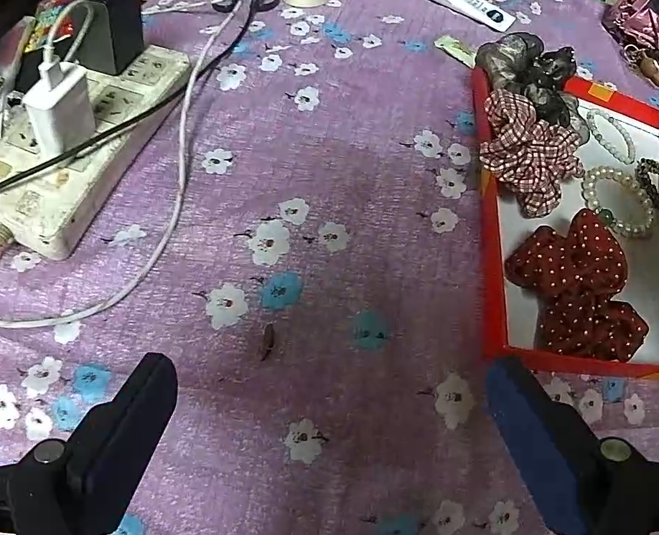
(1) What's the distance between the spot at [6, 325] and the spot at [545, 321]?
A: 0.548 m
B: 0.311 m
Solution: B
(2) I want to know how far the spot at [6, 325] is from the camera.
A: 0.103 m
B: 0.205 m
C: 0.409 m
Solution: B
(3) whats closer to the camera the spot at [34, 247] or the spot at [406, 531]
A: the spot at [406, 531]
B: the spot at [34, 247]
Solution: A
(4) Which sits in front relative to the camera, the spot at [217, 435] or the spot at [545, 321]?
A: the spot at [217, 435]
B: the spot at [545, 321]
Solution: A
